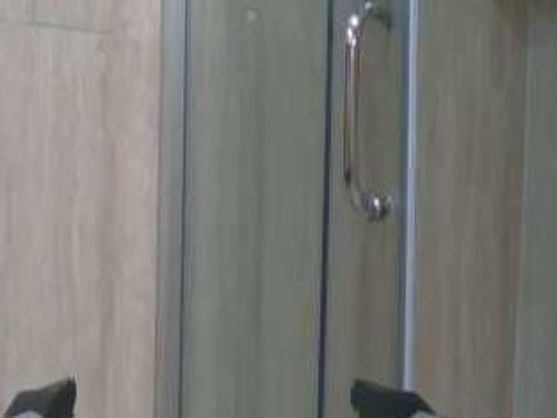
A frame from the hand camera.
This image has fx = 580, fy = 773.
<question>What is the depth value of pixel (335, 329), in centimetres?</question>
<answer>Approximately 60.8 cm.</answer>
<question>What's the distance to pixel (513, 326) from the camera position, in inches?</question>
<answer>53.3 in from the camera.</answer>
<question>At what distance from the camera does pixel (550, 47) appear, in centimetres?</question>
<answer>I'd estimate 131.9 cm.</answer>
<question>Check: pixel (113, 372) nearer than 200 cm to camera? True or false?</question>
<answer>true</answer>
